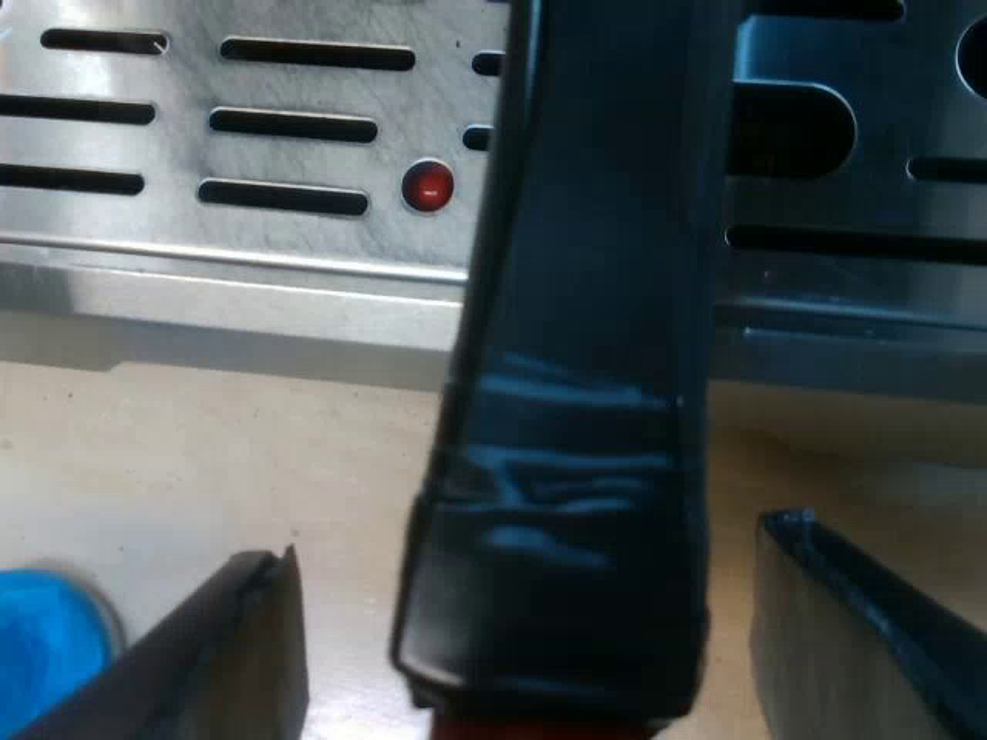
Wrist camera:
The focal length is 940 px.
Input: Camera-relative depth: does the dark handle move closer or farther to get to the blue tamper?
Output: farther
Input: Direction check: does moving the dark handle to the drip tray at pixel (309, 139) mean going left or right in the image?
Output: left
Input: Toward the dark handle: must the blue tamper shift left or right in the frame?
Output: right
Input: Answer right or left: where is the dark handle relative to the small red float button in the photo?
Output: right
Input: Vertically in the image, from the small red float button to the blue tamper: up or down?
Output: down
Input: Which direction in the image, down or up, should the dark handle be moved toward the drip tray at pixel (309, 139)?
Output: up
